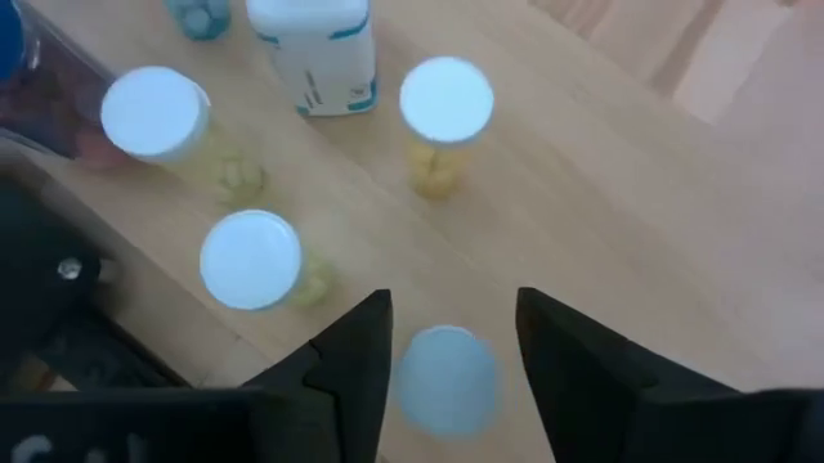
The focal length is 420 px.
**Would the pale yellow bottle at (x=161, y=127) have a smaller row number than the white cap at (x=250, y=251) in an image array where row 0 is the top?**
Yes.

**Cropping slivers off the image's lower edge, which object is lost sooner, the pale yellow bottle at (x=161, y=127) or the white cap at (x=250, y=251)?**
The white cap.

**Swinging the camera right or left: which one points it more at the pale yellow bottle at (x=161, y=127)?**
Left.

